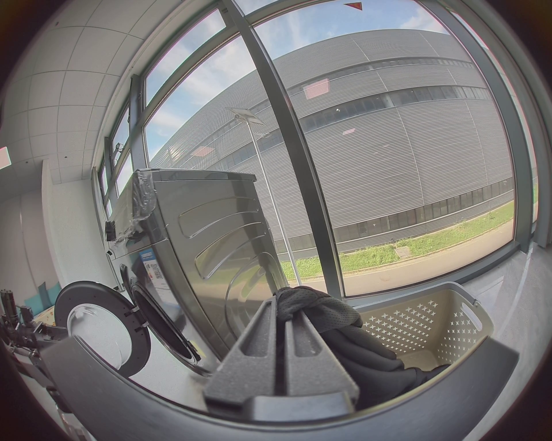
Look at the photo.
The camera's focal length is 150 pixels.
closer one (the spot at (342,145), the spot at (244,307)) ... spot at (244,307)
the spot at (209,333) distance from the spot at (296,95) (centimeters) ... 91.0
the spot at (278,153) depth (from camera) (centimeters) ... 72.4
